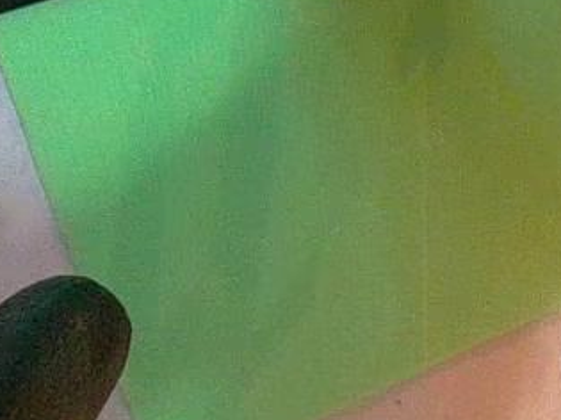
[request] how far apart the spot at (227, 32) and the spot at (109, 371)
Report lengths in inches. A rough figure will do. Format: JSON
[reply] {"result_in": 7}
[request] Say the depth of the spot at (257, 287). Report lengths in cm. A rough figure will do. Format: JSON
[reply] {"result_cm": 31}
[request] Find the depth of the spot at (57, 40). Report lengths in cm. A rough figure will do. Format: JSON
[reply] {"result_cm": 23}
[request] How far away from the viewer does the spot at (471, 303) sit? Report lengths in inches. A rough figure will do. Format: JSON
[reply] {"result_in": 15}
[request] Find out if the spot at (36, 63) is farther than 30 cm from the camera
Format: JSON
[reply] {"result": false}
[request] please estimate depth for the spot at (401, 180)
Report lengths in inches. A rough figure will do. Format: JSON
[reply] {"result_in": 13}
